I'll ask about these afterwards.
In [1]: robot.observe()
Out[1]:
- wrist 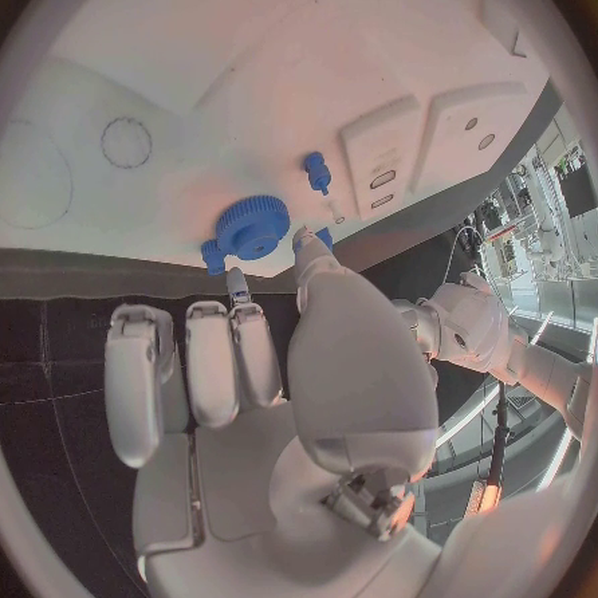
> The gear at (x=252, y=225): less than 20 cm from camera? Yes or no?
Yes.
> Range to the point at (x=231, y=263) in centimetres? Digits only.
20
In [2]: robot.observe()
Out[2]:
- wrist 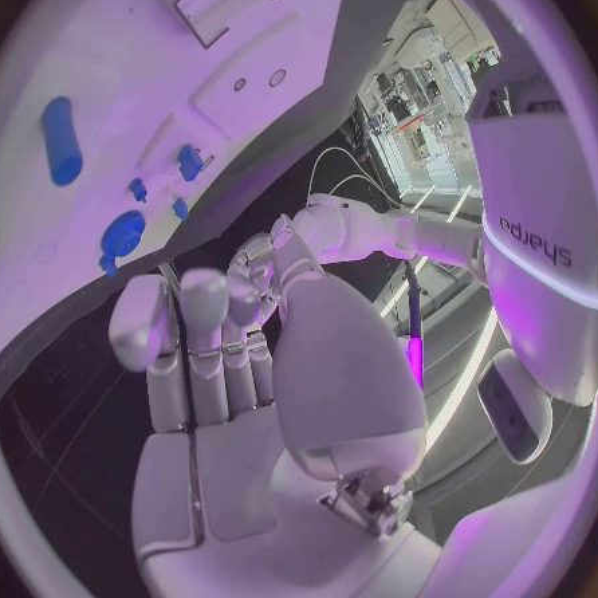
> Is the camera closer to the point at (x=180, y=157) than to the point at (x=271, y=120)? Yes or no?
Yes.
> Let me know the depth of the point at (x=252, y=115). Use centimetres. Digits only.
18
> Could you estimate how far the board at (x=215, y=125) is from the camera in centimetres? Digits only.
15
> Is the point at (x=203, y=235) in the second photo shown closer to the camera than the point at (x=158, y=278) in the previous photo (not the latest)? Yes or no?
No.
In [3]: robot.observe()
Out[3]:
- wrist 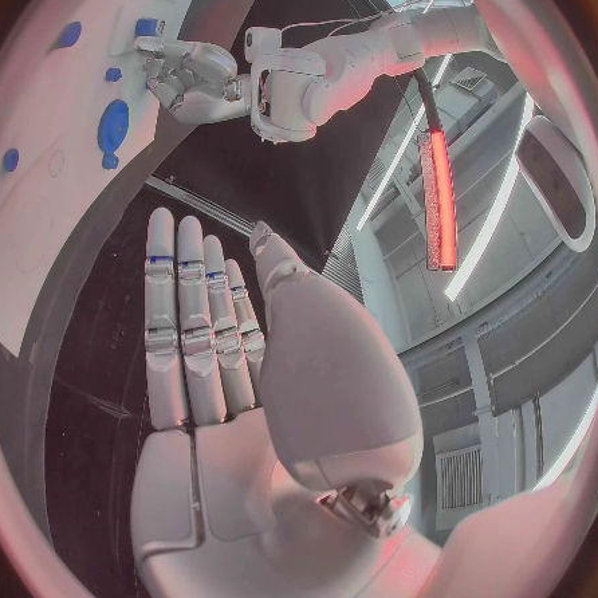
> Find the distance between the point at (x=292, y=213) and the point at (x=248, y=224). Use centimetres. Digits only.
34
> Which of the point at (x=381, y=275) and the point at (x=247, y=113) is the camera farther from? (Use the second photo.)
point at (x=381, y=275)
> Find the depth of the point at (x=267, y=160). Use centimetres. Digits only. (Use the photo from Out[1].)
9
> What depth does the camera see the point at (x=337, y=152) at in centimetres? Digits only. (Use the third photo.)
108
